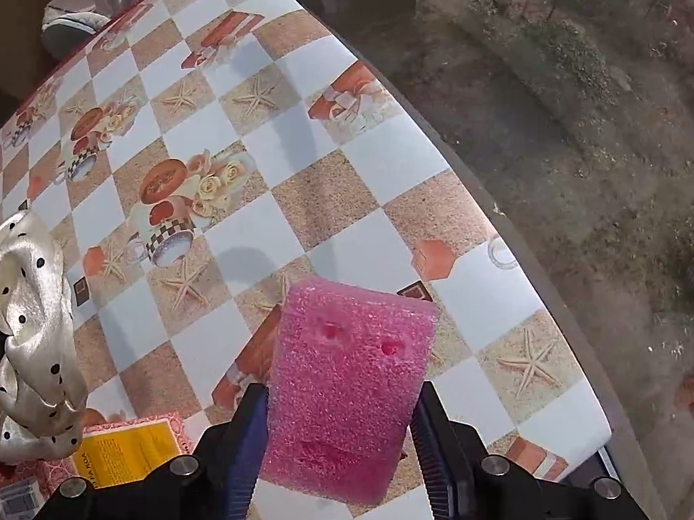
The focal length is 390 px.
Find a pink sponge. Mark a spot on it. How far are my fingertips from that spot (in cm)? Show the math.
Where the fingertips would meet: pixel (343, 398), depth ~ 12.9 cm
Pink sponge: pixel (352, 349), depth ~ 10.5 cm
Ahead = object depth - fingertip depth = 10.5 - 12.9 = -2.4 cm
Right of the fingertips ~ 0.2 cm
Down from the fingertips ~ -2.1 cm
Total distance = sqrt(ahead**2 + right**2 + down**2) = sqrt((-2.4)**2 + 0.2**2 + (-2.1)**2) = 3.2 cm
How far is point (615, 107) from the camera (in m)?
0.868
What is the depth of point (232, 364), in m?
0.282
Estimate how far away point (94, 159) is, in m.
0.342
